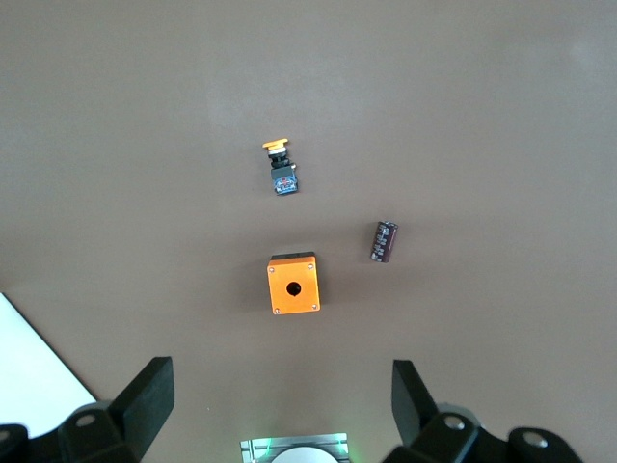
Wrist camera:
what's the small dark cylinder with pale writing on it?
looks like a capacitor
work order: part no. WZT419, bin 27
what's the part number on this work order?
WZT419
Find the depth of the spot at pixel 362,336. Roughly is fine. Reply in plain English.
Depth: 644 millimetres.
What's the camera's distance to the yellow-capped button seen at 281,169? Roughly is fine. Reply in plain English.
That's 559 millimetres.
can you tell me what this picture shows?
a robot gripper's dark fingers are over a plain grey-brown surface with a few small electrical-looking parts on it and a bright white panel off to the left.
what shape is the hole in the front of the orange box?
round
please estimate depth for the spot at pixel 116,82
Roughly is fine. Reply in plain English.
Estimated at 556 millimetres.
